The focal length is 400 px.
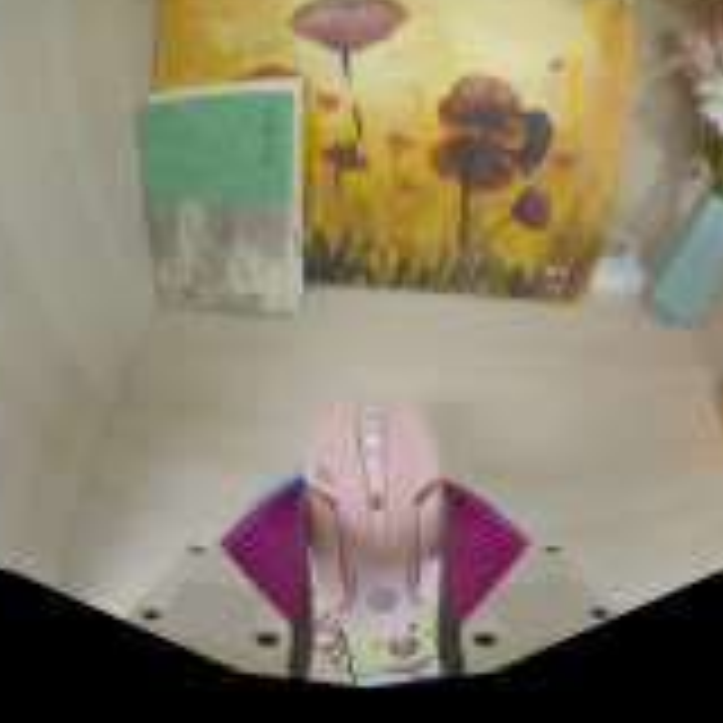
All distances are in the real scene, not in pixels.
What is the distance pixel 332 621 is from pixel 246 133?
0.404 meters

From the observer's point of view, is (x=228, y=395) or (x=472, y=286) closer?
(x=228, y=395)

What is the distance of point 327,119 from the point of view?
0.327m

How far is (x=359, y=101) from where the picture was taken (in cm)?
31.2

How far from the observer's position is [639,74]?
0.278 m

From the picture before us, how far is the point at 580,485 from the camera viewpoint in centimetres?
30.0

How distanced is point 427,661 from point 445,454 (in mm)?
178

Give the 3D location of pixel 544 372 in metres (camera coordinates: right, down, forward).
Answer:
(0.188, 0.014, 0.377)

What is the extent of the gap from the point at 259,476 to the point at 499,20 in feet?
1.510

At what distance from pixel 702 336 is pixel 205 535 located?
0.655 m

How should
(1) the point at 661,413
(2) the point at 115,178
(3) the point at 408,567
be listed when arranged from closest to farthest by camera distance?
(3) the point at 408,567
(2) the point at 115,178
(1) the point at 661,413

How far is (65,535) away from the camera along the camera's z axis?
243 mm

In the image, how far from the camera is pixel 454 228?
1.268 feet

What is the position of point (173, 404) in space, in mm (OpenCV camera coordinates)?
(-181, 44, 352)

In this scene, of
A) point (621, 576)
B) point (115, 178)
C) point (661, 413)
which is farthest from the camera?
point (661, 413)

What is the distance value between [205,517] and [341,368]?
0.188 m

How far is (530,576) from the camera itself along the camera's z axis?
0.277 ft

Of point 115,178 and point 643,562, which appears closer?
point 643,562

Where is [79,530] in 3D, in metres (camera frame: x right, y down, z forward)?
(-0.253, 0.160, 0.259)

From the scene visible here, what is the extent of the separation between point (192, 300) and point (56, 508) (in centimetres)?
27.7

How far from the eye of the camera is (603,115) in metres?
0.280

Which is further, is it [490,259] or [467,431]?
[490,259]

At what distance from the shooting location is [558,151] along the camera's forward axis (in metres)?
0.316
